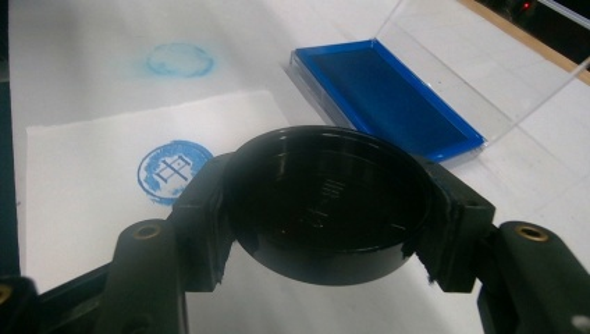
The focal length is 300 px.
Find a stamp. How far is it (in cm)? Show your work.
Pixel: (173, 163)
Edge pixels: (147, 194), (190, 142)
Apparent size = √((190 − 147)² + (194 − 142)²) = 67 px
Physical size ≈ 4.0 cm
Depth = focal length × physical size / apparent size = 300 × 4.0 / 67 = 17.9 cm
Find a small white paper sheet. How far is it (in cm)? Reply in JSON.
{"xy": [89, 196], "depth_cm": 15.3}
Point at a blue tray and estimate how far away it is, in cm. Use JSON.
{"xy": [384, 100], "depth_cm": 22.0}
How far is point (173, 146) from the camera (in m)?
0.180
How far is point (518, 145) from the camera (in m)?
0.240
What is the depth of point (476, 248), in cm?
6.4
